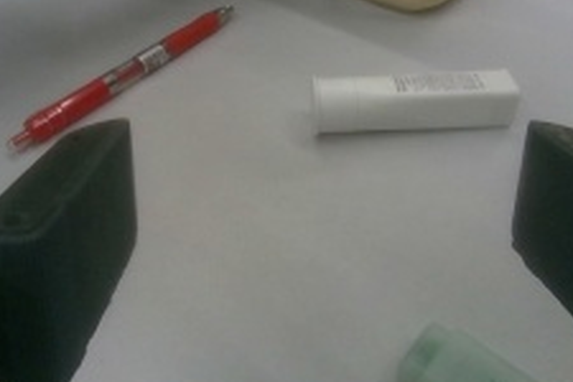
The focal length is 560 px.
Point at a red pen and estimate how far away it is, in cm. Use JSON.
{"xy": [70, 108], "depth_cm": 26.7}
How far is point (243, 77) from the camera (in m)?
0.290
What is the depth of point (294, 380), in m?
0.168
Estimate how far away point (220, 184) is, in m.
0.233
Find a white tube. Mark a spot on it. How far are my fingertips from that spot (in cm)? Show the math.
Where the fingertips would meet: pixel (317, 147), depth ≈ 11.2 cm
White tube: pixel (426, 100), depth ≈ 23.7 cm
Forward = object depth − fingertip depth = 23.7 − 11.2 = 12.5 cm
Right of the fingertips ≈ 5.6 cm
Down from the fingertips ≈ -1.2 cm
Straight-line distance = √(forward² + right² + down²) = √(12.5² + 5.6² + (-1.2)²) = 13.7 cm
